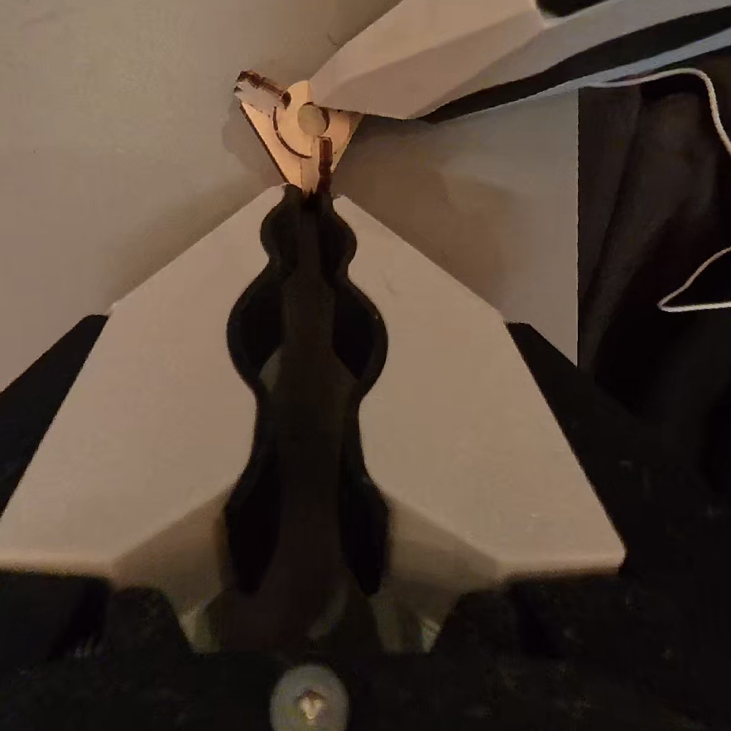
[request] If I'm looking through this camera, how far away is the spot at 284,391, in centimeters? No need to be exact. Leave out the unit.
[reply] 15
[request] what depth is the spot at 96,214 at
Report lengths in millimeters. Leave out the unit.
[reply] 132
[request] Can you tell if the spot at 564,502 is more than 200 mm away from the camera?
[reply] no
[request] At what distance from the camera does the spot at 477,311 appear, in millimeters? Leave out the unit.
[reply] 98
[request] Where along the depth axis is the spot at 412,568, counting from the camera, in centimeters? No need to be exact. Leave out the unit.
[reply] 8
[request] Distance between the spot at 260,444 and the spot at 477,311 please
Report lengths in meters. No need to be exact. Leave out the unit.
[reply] 0.04
